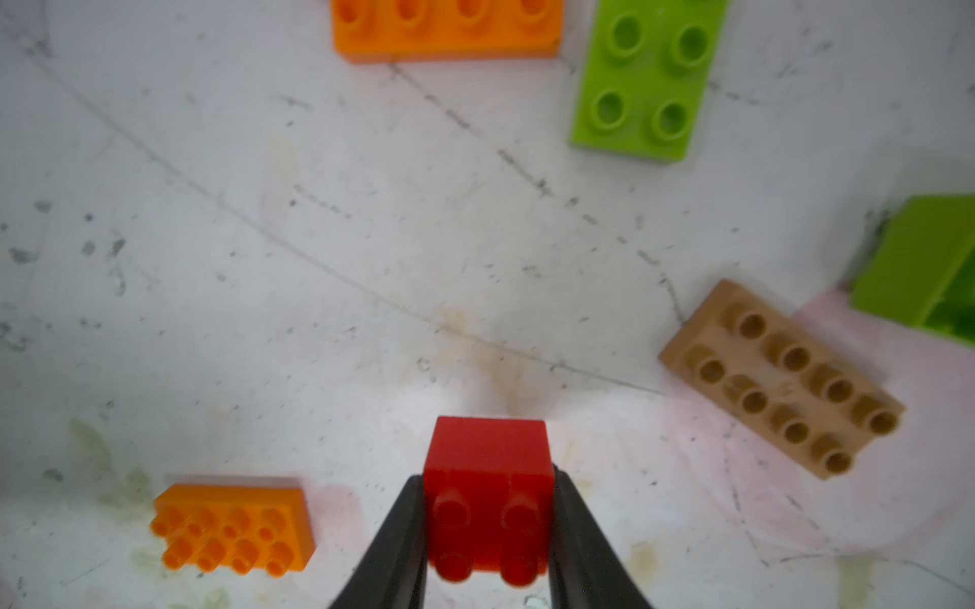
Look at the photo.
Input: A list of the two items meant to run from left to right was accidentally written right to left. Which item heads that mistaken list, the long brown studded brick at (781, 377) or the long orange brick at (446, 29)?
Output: The long brown studded brick
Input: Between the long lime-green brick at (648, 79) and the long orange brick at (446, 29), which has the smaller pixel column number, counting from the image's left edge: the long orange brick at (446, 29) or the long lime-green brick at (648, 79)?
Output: The long orange brick
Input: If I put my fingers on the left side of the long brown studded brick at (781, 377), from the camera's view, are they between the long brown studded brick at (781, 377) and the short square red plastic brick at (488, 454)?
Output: Yes
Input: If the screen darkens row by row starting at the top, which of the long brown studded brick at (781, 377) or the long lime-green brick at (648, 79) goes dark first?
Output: The long lime-green brick
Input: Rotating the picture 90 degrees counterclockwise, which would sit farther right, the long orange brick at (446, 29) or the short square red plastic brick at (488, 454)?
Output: The short square red plastic brick
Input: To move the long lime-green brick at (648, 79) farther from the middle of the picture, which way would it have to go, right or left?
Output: Right
